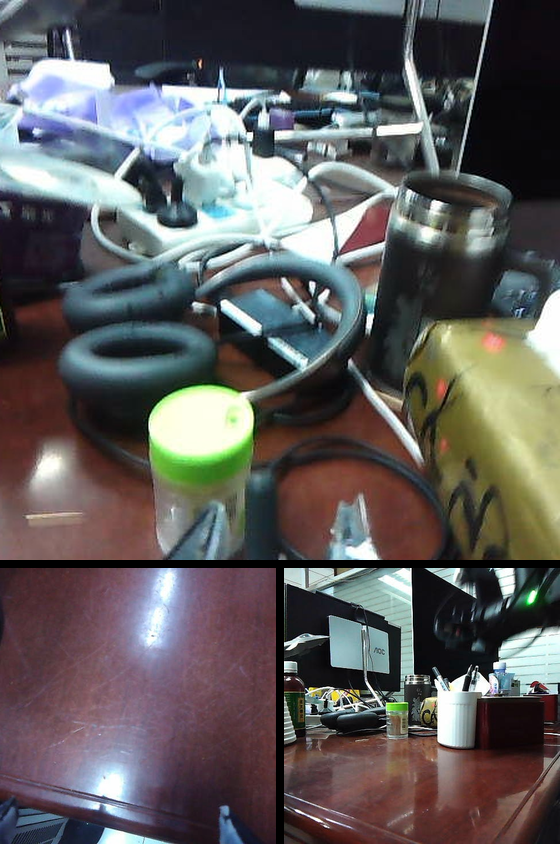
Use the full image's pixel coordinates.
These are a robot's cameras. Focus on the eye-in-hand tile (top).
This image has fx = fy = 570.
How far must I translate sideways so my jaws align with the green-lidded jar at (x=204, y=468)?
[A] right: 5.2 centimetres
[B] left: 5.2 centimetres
B
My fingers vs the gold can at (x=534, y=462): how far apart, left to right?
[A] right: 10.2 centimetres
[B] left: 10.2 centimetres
A
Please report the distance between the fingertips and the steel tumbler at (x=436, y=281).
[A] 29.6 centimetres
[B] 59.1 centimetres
A
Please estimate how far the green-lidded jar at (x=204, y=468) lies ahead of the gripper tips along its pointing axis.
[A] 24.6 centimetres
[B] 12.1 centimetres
B
